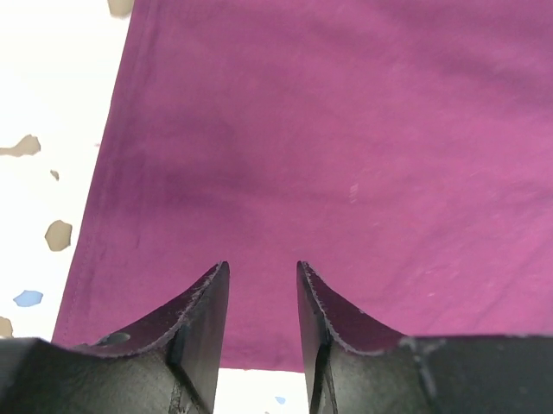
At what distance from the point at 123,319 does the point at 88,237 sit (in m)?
0.060

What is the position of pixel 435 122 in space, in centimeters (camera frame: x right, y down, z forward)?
(8.6, -4.9, 18.8)

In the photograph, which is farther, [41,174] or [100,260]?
[100,260]

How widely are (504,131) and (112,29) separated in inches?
8.42

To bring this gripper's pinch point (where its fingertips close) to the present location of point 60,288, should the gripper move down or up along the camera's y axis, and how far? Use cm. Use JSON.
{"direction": "down", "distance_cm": 1.9}

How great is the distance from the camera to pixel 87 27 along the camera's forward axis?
0.134 metres

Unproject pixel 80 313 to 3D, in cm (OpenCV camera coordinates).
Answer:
(-11.8, 6.1, 19.5)

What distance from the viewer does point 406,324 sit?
0.871ft

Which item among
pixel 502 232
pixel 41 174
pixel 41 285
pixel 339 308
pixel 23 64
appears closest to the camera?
pixel 339 308

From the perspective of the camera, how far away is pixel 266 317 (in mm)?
229

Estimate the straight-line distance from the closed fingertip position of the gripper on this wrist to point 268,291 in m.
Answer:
0.075

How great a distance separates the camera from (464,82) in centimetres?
18.0

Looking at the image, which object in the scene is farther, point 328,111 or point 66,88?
point 328,111

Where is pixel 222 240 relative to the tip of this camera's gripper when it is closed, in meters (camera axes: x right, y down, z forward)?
(-0.026, -0.007, 0.045)

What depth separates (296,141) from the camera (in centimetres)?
17.5

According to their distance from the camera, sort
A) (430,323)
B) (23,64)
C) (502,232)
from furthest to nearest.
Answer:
(430,323) > (502,232) > (23,64)

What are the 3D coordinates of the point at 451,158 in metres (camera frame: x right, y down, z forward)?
(0.102, -0.031, 0.201)

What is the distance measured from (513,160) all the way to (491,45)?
0.252 feet

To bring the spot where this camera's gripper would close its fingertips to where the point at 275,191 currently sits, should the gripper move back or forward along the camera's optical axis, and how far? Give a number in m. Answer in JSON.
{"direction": "forward", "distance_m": 0.038}

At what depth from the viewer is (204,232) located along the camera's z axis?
0.188 metres

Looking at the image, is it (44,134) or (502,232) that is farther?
(502,232)

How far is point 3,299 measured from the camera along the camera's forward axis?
181mm

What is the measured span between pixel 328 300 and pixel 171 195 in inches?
4.32

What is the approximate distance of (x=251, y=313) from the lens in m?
0.224

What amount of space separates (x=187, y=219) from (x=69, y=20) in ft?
0.330

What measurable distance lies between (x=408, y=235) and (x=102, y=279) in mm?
189

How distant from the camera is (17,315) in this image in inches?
7.35
